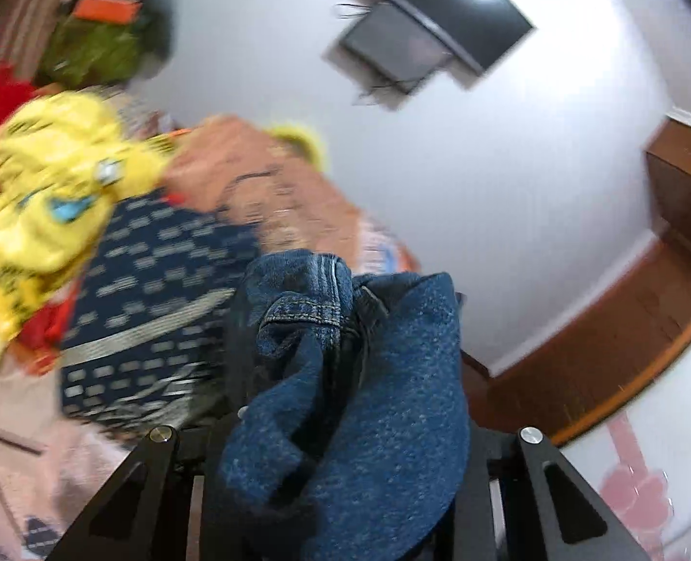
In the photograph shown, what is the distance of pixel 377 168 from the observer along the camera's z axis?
133.3 cm

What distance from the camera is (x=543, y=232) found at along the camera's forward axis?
1.447 metres

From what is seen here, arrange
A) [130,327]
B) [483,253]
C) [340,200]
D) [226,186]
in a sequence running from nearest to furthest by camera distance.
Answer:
[130,327], [226,186], [340,200], [483,253]

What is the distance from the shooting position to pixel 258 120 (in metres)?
1.206

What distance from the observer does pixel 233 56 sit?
100.5cm

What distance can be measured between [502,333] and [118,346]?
2.214m

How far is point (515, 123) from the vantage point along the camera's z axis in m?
1.123

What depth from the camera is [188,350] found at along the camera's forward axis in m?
0.245

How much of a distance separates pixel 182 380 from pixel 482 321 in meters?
1.965

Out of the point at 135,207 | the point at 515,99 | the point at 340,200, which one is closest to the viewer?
the point at 135,207

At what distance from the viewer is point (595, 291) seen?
1.630m

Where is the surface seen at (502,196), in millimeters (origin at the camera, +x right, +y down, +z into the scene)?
(814, -441, 1355)

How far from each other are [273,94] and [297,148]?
0.950ft

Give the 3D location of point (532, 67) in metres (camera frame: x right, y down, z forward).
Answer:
(0.892, -1.024, 0.931)

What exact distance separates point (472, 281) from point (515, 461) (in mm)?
1769

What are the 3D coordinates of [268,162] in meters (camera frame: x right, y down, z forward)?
(-0.157, -0.240, 0.557)

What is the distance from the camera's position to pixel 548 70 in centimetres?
91.9

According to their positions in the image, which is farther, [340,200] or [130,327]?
[340,200]

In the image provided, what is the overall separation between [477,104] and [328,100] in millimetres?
686

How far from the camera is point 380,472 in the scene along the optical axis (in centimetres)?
5.2

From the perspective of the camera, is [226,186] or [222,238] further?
[226,186]

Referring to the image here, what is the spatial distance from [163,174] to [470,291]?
1720 mm

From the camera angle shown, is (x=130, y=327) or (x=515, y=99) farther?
(x=515, y=99)
